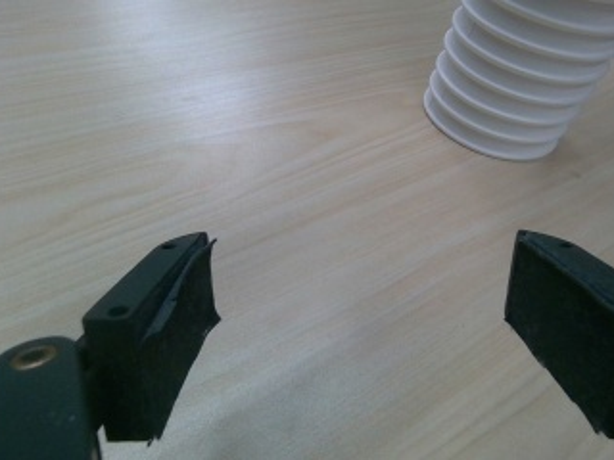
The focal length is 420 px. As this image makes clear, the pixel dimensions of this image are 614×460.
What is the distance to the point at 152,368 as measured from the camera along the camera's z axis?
2.77 inches

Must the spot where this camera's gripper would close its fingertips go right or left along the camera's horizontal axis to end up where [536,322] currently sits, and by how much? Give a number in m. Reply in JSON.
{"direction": "right", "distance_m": 0.035}

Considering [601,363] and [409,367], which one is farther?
[409,367]

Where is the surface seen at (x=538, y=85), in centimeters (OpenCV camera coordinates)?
(11.8, -7.4, 20.7)

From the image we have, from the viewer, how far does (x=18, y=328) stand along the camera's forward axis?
0.148 meters

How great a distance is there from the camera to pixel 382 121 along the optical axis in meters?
0.252

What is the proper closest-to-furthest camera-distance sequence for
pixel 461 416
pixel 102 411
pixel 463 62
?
pixel 102 411 < pixel 461 416 < pixel 463 62

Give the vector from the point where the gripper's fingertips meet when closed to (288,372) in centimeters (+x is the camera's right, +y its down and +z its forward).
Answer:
(-2.0, 4.3, 3.5)

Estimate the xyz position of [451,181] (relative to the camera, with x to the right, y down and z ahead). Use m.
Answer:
(0.079, -0.027, 0.224)

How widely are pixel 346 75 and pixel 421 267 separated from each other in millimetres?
159

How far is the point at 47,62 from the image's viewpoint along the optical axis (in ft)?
0.826

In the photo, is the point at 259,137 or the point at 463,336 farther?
the point at 259,137

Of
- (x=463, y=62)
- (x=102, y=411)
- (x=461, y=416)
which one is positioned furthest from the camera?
(x=463, y=62)

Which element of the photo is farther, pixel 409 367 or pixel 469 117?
pixel 469 117

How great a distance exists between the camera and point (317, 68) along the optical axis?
284 mm

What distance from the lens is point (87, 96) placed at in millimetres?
235

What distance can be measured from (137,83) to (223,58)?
0.198ft

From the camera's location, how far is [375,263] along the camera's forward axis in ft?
0.600

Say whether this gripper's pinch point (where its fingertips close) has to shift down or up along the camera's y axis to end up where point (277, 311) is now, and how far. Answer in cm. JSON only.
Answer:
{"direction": "down", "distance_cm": 2.4}

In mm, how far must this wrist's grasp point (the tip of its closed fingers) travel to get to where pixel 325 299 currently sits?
59

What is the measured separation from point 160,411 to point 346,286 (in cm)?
10.9

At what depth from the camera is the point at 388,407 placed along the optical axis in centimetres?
14.3

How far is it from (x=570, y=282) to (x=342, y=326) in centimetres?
9.7

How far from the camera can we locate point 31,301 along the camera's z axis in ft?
0.508

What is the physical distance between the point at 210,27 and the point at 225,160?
144mm

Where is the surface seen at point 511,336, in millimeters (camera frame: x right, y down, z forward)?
(84, 43, 167)
